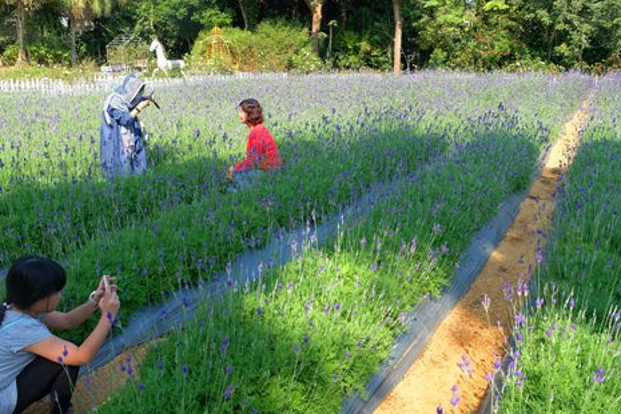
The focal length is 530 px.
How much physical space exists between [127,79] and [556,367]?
4.88 m

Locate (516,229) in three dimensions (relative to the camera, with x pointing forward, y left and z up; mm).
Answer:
(5437, -2149, -230)

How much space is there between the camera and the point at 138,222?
4597mm

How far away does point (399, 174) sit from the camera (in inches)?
241

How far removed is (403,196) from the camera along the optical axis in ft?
15.4

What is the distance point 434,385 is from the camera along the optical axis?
305cm

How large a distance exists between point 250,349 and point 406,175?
4.11 meters

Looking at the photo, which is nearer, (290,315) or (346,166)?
(290,315)

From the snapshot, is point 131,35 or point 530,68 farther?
point 131,35

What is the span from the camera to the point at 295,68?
2377 centimetres

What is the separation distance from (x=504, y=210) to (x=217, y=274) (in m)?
3.25

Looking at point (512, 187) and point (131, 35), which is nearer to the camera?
point (512, 187)

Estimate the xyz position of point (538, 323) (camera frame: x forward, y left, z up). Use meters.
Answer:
(3.07, -1.35, -0.69)

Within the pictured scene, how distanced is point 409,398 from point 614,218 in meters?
2.37

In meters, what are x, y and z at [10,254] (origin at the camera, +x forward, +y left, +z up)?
(4.10, 2.31, -0.37)

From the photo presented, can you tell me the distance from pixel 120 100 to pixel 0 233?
1.97m

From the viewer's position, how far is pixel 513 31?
23712 mm

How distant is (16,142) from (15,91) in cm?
860

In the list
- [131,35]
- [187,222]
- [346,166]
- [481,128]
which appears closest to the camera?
[187,222]

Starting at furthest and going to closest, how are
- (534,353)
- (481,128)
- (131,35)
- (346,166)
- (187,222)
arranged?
(131,35) > (481,128) > (346,166) > (187,222) > (534,353)

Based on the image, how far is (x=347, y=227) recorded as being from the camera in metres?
4.33

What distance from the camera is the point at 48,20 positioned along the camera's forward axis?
29078 mm

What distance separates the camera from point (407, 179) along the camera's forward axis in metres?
5.44
